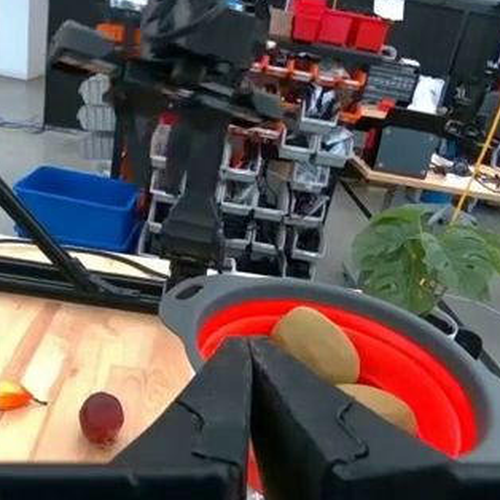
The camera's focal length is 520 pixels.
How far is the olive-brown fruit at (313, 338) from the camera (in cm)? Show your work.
Physical size ≈ 6.8 cm
Edges: (283, 316), (358, 373)
Size in the image = √((358 - 283)² + (373 - 316)²) = 94 px
Distance = focal length × physical size / size in the image = 520 × 6.8 / 94 = 37.6 cm
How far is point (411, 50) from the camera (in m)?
4.673
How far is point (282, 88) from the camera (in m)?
2.266
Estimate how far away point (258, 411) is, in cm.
8.6
